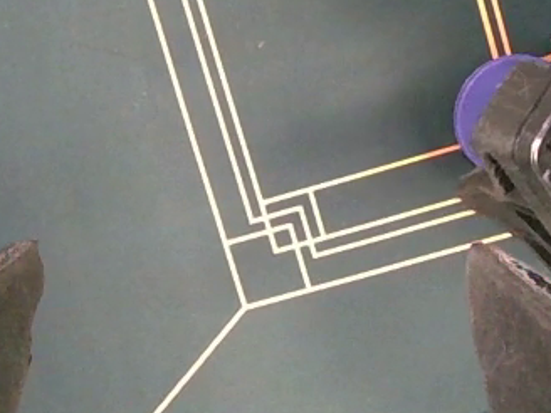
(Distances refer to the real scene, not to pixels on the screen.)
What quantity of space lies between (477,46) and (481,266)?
15.9 cm

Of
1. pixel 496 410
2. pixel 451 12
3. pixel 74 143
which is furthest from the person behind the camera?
pixel 74 143

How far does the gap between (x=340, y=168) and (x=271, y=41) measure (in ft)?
0.188

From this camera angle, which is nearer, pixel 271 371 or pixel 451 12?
pixel 451 12

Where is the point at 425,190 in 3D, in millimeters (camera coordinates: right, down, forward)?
(60, -7, 286)

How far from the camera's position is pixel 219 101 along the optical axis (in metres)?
0.285

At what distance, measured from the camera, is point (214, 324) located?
0.997ft

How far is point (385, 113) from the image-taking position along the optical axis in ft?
0.923

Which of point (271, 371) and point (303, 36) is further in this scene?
point (271, 371)

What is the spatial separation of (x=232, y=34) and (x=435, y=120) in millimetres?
87

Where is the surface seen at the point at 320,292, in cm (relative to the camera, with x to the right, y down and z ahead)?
(1.8, 3.5, 29.8)

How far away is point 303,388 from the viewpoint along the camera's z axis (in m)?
0.306

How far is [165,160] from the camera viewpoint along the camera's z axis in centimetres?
29.2

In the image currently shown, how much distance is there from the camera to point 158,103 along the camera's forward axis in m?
0.287

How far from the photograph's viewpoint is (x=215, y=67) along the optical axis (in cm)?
28.3

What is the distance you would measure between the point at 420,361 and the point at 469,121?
0.100 metres

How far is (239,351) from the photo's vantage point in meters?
0.305

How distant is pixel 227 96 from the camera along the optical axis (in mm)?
285

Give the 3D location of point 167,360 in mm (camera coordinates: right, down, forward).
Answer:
(-45, 63, 308)

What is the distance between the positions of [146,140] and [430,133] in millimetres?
113

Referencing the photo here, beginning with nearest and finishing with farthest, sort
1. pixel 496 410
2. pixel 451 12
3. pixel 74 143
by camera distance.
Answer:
pixel 496 410 < pixel 451 12 < pixel 74 143

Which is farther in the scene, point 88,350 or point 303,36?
point 88,350

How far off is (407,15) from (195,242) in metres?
0.124
